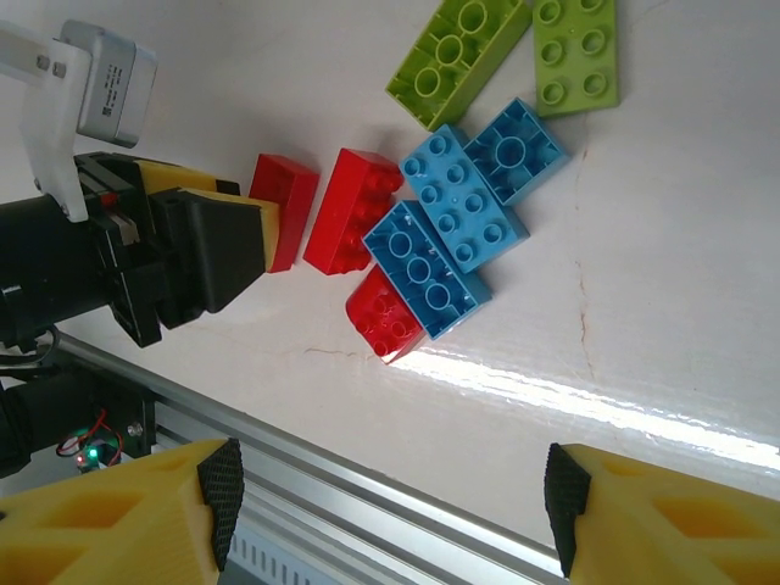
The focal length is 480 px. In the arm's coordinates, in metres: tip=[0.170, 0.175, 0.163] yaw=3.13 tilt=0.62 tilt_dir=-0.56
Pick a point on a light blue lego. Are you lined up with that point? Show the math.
Light blue lego: at (478, 230)
Spot straight below the gripper: (563, 321)
Gap right in the picture ≈ -0.035 m
Gap up in the picture ≈ 0.042 m
Picture right, in the arm's axes = (cos(yaw), sin(yaw)) = (cos(3.13), sin(3.13)) = (-1.000, 0.012)
Picture up, in the arm's axes = (-sin(yaw), cos(yaw)) = (-0.012, -1.000)
Move = gap right × picture right + gap up × picture up = -0.035 × (-1.000, 0.012) + 0.042 × (-0.012, -1.000) = (0.034, -0.042) m
Goal = tip + move = (0.170, 0.175) + (0.034, -0.042) = (0.204, 0.133) m
Length of the move = √(0.034² + (-0.042)²) = 0.054 m
Lined up (within 0.02 m)? 0.054 ≥ 0.02, so no
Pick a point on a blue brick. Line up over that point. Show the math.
Blue brick: at (443, 295)
Spot straight below the gripper: (563, 321)
Gap right in the picture ≈ -0.054 m
Gap up in the picture ≈ 0.009 m
Picture right, in the arm's axes = (cos(yaw), sin(yaw)) = (cos(3.13), sin(3.13)) = (-1.000, 0.012)
Picture up, in the arm's axes = (-sin(yaw), cos(yaw)) = (-0.012, -1.000)
Move = gap right × picture right + gap up × picture up = -0.054 × (-1.000, 0.012) + 0.009 × (-0.012, -1.000) = (0.054, -0.010) m
Goal = tip + move = (0.170, 0.175) + (0.054, -0.010) = (0.224, 0.165) m
Length of the move = √(0.054² + (-0.010)²) = 0.055 m
Already lined up (within 0.02 m)? 0.055 ≥ 0.02, so no
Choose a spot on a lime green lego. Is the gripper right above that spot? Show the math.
Lime green lego: at (467, 39)
Spot straight below the gripper: (563, 321)
Gap right in the picture ≈ -0.043 m
Gap up in the picture ≈ 0.125 m
Picture right, in the arm's axes = (cos(yaw), sin(yaw)) = (cos(3.13), sin(3.13)) = (-1.000, 0.012)
Picture up, in the arm's axes = (-sin(yaw), cos(yaw)) = (-0.012, -1.000)
Move = gap right × picture right + gap up × picture up = -0.043 × (-1.000, 0.012) + 0.125 × (-0.012, -1.000) = (0.041, -0.126) m
Goal = tip + move = (0.170, 0.175) + (0.041, -0.126) = (0.211, 0.049) m
Length of the move = √(0.041² + (-0.126)²) = 0.133 m
Lined up (within 0.02 m)? 0.133 ≥ 0.02, so no
